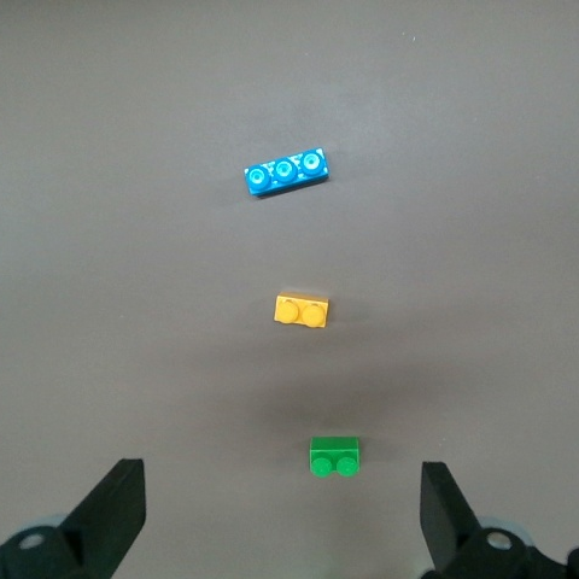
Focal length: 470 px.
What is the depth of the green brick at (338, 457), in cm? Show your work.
Real span ≈ 6.1 cm
Edge pixels: (310, 457), (358, 457)
Span in pixels = 358 − 310 = 48 px
Distance = focal length × real span / span in pixels = 470 × 6.1 / 48 = 59.7 cm
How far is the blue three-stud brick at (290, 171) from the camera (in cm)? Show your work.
Real span ≈ 9.2 cm
Edge pixels: (248, 184), (326, 162)
Span in pixels = √((326 − 248)² + (184 − 162)²) = 81 px
Distance = focal length × real span / span in pixels = 470 × 9.2 / 81 = 53.4 cm
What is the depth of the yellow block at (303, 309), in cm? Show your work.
Real span ≈ 6.0 cm
Edge pixels: (276, 306), (325, 313)
Span in pixels = √((325 − 276)² + (313 − 306)²) = 49 px
Distance = focal length × real span / span in pixels = 470 × 6.0 / 49 = 57.6 cm
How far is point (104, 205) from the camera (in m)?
0.588
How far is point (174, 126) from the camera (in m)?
0.569
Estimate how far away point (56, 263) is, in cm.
60.2
